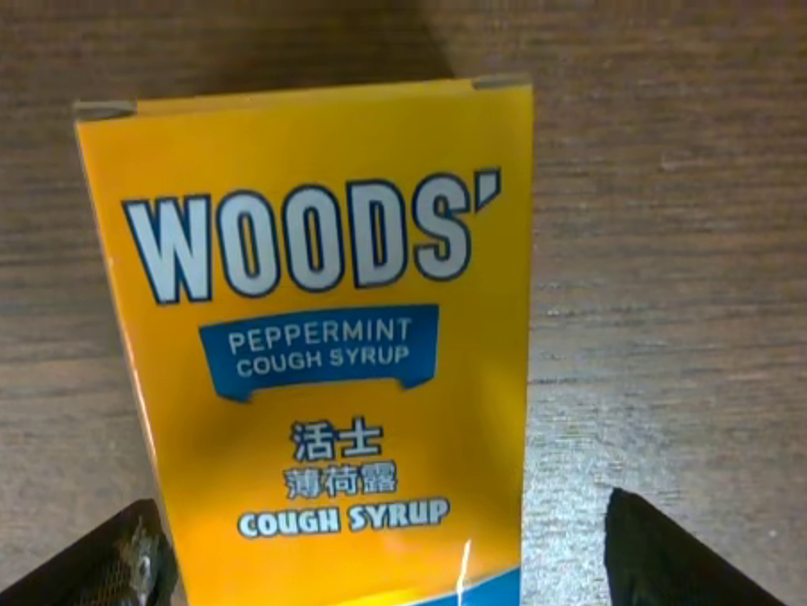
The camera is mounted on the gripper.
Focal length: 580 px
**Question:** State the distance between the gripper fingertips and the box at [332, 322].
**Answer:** My estimate: 0.039 meters.

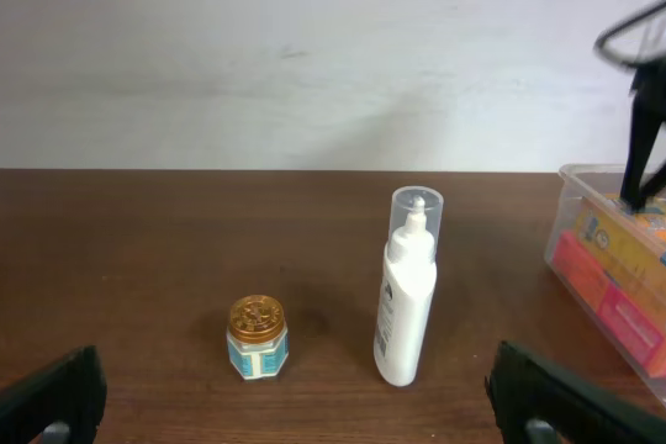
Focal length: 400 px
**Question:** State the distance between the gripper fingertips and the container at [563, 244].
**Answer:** My estimate: 0.388 meters.

